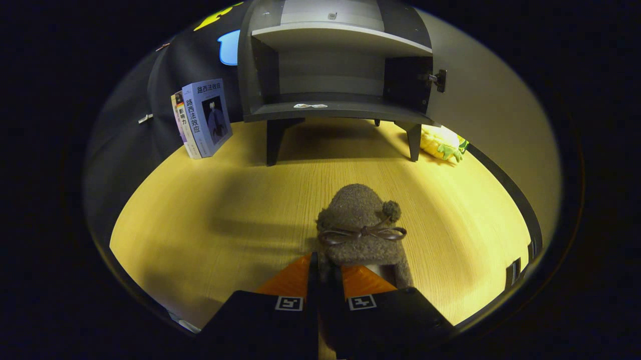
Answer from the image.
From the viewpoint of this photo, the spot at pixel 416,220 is 20.2 cm away.
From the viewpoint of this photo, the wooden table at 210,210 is 22.3 cm away.
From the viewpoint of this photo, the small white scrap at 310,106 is 24.2 cm away.
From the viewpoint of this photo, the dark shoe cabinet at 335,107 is 23.3 cm away.
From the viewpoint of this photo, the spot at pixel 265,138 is 41.8 cm away.
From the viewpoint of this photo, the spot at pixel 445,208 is 21.4 cm away.
